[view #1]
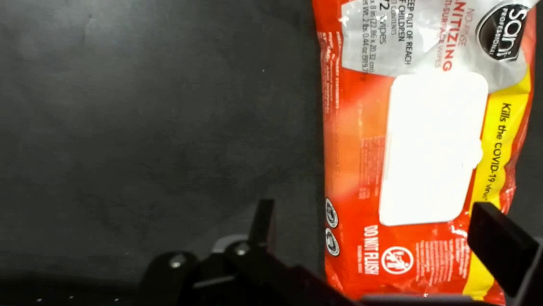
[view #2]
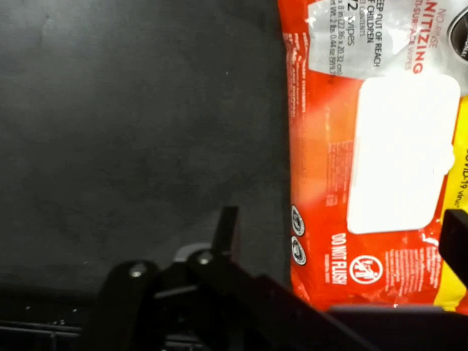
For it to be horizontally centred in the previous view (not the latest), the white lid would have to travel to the left.
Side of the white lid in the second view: right.
